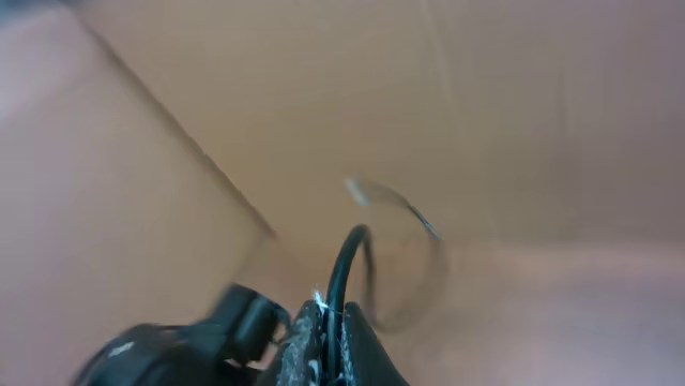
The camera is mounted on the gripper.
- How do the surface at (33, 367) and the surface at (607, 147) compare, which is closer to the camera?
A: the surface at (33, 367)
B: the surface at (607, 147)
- B: the surface at (607, 147)
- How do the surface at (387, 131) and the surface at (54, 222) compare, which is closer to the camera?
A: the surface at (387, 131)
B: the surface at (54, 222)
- A: the surface at (387, 131)
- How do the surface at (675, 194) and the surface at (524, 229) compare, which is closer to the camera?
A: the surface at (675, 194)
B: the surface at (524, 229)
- A: the surface at (675, 194)
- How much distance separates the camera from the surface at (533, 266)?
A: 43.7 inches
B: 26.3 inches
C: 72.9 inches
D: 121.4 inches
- B: 26.3 inches
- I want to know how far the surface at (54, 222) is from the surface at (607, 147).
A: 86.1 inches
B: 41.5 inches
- B: 41.5 inches
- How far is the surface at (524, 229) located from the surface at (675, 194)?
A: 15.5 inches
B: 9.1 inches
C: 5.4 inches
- B: 9.1 inches
